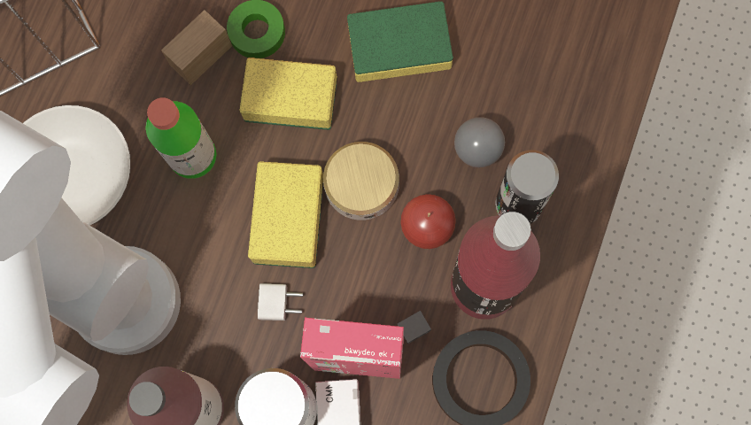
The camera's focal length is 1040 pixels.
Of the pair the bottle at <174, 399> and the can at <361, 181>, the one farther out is the can.
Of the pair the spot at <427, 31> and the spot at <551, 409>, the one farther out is the spot at <551, 409>.
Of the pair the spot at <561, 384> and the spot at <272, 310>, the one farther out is the spot at <561, 384>.
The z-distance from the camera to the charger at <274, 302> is 114.8 cm.
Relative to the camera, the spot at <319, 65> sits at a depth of 118.6 cm.
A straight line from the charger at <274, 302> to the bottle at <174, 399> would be 21.6 cm long.
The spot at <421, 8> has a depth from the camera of 120.5 cm.
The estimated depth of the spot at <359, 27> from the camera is 120.1 cm.
